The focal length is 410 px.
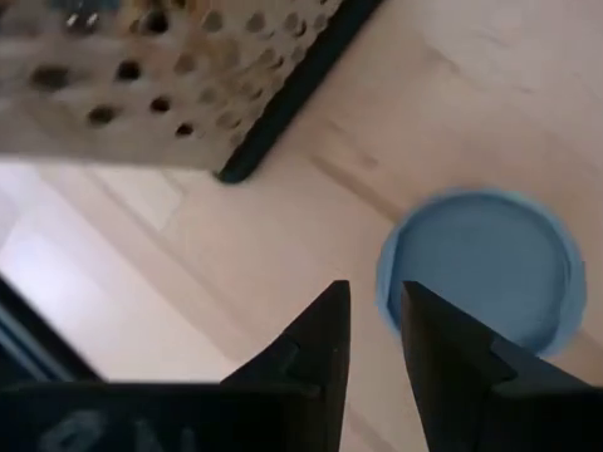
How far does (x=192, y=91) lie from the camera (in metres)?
0.123

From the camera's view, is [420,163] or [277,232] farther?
[277,232]

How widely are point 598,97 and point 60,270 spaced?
274 millimetres

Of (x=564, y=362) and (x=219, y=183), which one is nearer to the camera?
(x=564, y=362)

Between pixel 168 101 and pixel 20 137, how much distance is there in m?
0.037

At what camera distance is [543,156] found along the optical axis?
0.144m

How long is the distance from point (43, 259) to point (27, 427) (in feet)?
0.802

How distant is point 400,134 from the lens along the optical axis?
16.2 cm

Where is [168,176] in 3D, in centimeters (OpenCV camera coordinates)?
(-6.4, -2.4, 20.7)

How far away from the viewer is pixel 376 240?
0.564 ft

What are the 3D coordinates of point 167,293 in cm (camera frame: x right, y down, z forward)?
(-6.9, 3.5, 21.8)

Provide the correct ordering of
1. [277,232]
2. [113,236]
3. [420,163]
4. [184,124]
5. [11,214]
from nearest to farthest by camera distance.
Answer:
[184,124] → [420,163] → [277,232] → [113,236] → [11,214]

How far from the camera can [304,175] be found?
0.589 ft

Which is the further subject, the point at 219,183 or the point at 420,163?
the point at 219,183

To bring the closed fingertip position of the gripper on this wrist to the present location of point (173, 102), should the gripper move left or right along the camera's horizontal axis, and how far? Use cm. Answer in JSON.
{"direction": "left", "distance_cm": 5.7}

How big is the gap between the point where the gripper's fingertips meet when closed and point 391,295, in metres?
0.062

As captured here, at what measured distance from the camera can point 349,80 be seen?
0.166 meters

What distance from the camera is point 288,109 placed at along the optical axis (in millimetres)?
165

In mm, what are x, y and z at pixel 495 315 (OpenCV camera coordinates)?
(75, 35, 151)

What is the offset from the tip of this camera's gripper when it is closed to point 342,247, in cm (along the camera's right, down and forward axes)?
(-0.2, -0.9, 7.1)

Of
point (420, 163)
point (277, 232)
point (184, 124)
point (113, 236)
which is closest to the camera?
point (184, 124)

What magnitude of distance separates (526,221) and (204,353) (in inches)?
6.52

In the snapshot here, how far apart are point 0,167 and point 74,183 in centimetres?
5.5

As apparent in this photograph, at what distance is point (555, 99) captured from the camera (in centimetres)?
14.0

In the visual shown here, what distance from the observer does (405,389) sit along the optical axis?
0.178 m

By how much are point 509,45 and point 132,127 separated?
5.17 inches

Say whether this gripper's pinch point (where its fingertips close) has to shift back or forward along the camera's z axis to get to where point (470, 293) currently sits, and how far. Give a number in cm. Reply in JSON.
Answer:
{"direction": "forward", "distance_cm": 4.6}
